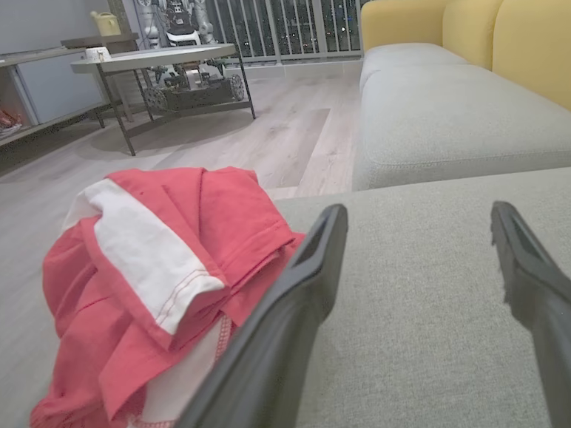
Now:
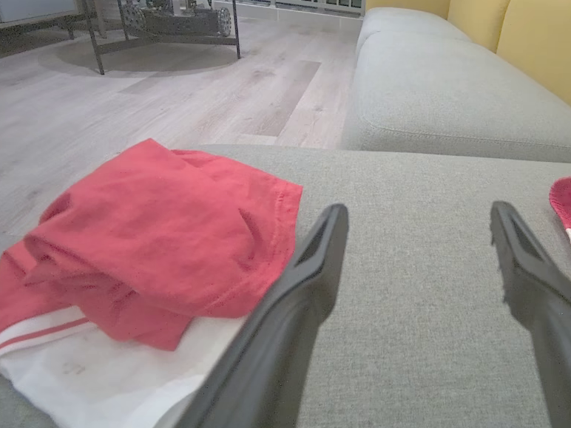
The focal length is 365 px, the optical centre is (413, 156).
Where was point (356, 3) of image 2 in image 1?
[355, 46]
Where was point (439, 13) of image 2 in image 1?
[434, 42]
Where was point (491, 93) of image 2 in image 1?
[487, 112]
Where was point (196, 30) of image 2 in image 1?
[212, 100]
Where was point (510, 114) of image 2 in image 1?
[506, 129]
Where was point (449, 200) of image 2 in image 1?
[446, 224]
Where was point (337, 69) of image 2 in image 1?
[346, 111]
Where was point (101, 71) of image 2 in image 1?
[132, 152]
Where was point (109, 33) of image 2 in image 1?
[135, 116]
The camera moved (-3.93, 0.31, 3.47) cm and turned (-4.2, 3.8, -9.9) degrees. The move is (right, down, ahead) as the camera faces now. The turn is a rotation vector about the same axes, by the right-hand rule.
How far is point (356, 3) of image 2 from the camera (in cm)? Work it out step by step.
Same point in image 1: (355, 46)
Lens distortion: small
Without the rotation = (355, 46) rotated by (4.2, -3.8, 9.9) degrees = (351, 4)
Parallax in x = 351 − 356 = -5 px, too small to triangulate
Estimated depth ≈ 324.4 cm
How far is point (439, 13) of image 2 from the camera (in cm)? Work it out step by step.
Same point in image 1: (434, 42)
Lens distortion: small
Without the rotation = (434, 42) rotated by (4.2, -3.8, 9.9) degrees = (432, 16)
Parallax in x = 432 − 439 = -7 px, too small to triangulate
Estimated depth ≈ 244.4 cm
